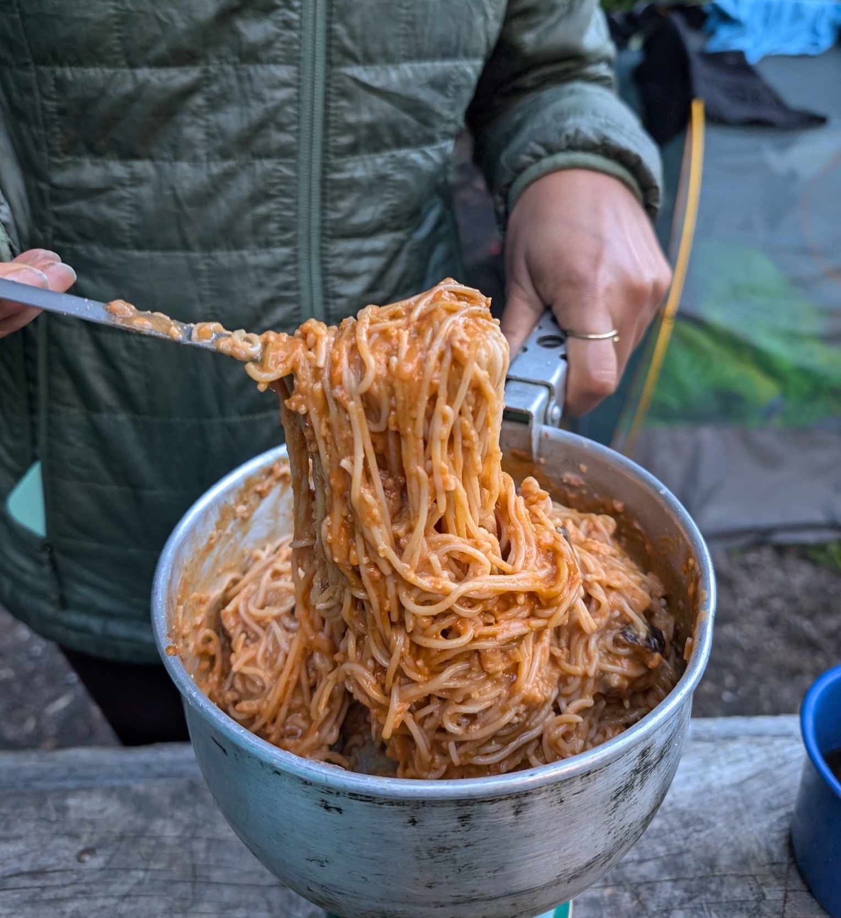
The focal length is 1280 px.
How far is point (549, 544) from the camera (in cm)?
48.7
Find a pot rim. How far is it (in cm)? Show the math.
Location: (441, 787)
Endpoints: (174, 677), (707, 659)
Apparent span = √((707 − 174)² + (677 − 659)²) = 533 px
Real span ≈ 17.0 cm
Depth = focal length × real span / apparent span = 1280 × 17.0 / 533 = 40.8 cm
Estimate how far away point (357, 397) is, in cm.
44.8
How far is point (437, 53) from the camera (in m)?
0.584
